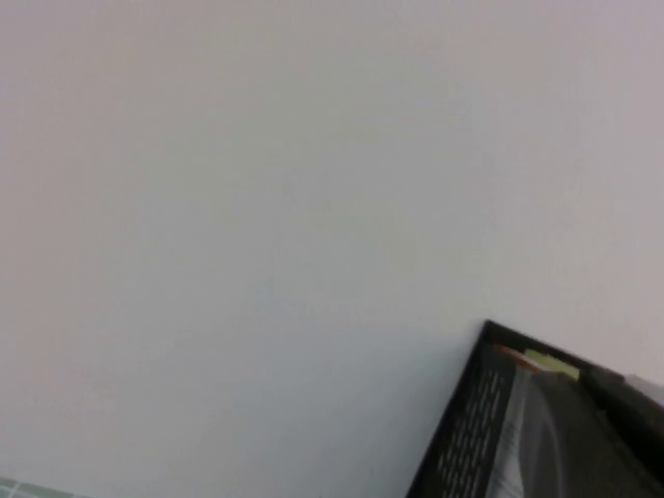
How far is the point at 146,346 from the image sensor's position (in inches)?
22.25

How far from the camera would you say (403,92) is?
0.580 m

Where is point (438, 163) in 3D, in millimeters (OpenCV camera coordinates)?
(97, -86, 592)

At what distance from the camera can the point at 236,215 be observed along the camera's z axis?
0.568 meters

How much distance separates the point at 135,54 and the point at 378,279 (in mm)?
291

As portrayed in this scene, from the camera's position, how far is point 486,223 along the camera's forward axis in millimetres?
605

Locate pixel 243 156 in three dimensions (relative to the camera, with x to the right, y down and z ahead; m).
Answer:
(-0.081, -0.089, 0.565)

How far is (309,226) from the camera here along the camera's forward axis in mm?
580

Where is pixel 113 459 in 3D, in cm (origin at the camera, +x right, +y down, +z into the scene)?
(-19.8, 18.3, 57.2)

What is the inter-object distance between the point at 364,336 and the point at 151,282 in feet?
0.659

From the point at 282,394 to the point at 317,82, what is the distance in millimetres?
289

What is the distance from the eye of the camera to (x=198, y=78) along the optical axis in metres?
0.552

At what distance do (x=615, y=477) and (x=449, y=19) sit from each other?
0.561 metres

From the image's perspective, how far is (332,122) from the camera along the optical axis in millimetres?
574

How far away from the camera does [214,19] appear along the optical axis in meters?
0.550

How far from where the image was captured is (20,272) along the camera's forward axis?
540 mm

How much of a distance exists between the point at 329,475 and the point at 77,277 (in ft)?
0.970

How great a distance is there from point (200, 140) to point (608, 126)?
1.265 ft
